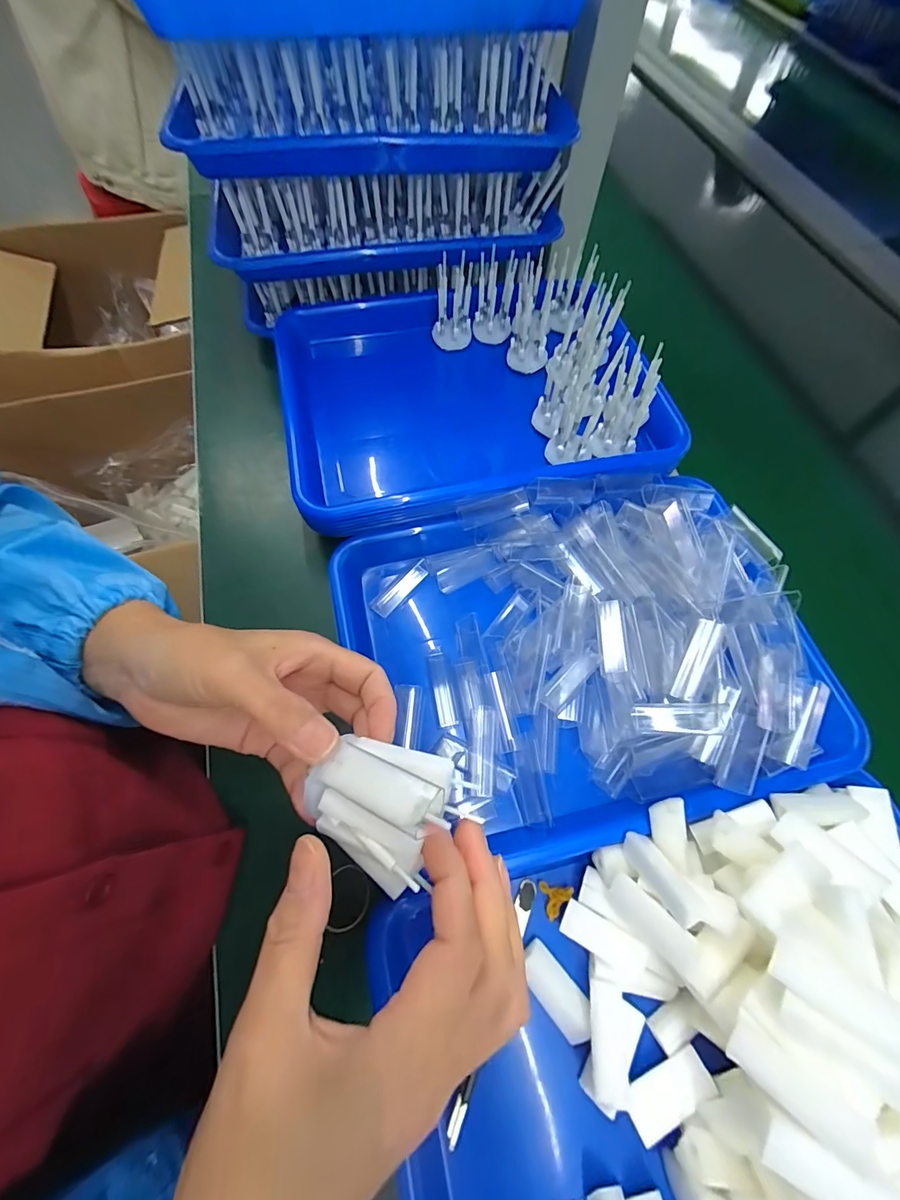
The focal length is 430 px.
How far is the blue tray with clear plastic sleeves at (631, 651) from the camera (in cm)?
31.6
